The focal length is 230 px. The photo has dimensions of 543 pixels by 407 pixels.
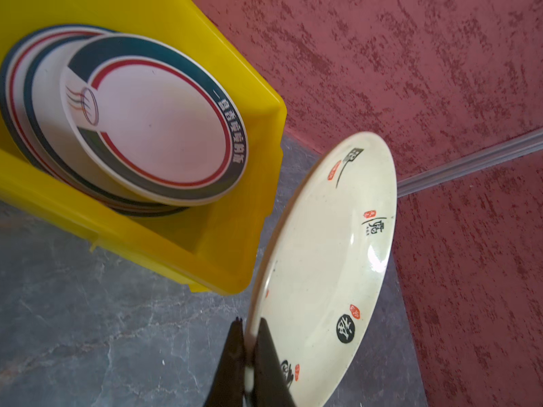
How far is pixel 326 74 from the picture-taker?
0.396 metres

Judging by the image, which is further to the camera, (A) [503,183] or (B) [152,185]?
(A) [503,183]

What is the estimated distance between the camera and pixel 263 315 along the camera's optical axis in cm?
11.0

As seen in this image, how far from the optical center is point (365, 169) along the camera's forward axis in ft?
0.492

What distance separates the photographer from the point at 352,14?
31.8cm

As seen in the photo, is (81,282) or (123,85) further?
(123,85)

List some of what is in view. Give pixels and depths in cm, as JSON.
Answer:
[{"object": "bright yellow plastic bin", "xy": [135, 229], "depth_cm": 13.4}]

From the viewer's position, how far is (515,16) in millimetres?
342

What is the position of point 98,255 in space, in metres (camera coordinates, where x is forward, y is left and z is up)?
(0.192, 0.158, -0.044)

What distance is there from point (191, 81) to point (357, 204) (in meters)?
0.222

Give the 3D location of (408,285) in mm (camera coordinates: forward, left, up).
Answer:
(698, -383, -217)

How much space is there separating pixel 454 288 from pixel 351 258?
0.615m

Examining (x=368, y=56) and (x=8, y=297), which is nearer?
(x=8, y=297)

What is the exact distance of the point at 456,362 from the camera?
59.1 cm

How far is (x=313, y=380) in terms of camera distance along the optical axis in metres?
0.149

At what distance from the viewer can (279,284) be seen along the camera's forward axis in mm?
120

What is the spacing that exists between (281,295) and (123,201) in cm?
15.5

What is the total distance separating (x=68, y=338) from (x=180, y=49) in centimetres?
29.0
